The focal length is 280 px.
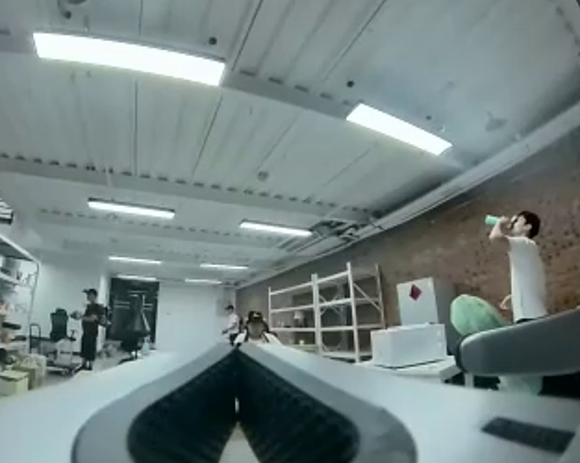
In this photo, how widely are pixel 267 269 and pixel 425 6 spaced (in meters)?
5.67

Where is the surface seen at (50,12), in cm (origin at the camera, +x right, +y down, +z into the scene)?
(-154.9, -149.2, 112.0)

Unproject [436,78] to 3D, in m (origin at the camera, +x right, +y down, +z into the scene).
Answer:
(1.347, -1.310, 2.224)

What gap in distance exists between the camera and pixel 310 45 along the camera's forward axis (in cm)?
184.1

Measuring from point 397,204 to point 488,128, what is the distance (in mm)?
2109

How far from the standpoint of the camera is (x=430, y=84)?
7.487 feet

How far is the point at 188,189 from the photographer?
358.3cm

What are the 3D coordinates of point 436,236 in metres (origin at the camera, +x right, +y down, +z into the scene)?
(2.135, 0.089, 4.012)

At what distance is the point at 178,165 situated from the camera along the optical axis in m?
3.18

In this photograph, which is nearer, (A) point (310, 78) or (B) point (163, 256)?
(A) point (310, 78)

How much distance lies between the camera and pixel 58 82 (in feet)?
5.52

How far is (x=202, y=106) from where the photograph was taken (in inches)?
90.57

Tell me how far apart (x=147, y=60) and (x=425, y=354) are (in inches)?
107.69

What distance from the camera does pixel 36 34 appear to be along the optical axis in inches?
37.48

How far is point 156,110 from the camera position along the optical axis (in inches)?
88.84

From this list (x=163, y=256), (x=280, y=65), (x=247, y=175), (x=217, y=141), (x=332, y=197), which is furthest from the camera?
(x=163, y=256)

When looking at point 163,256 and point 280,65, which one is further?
point 163,256

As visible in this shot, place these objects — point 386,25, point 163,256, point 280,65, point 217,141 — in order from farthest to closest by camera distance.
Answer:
point 163,256 > point 217,141 > point 280,65 > point 386,25

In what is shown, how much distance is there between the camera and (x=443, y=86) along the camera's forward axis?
230.9cm

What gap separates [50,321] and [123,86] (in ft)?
17.68

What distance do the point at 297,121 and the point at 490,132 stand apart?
235.5 centimetres

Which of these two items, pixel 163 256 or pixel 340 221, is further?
pixel 163 256

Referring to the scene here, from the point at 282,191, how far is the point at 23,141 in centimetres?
351.0
